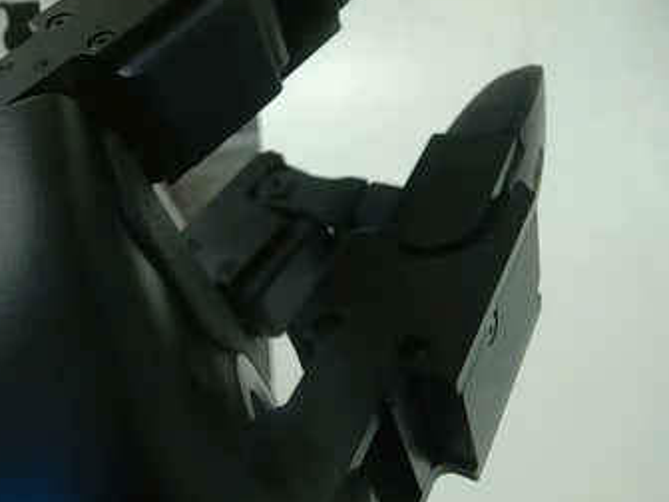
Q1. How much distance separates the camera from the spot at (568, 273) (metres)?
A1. 0.294 m

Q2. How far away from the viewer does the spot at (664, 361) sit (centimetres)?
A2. 25.6 cm

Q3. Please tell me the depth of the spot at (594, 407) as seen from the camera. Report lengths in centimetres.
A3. 29.8 cm

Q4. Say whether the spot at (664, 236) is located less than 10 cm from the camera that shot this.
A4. nope

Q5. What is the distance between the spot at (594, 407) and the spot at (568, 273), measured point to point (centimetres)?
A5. 6.7 cm

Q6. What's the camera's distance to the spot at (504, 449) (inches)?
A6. 14.5 in

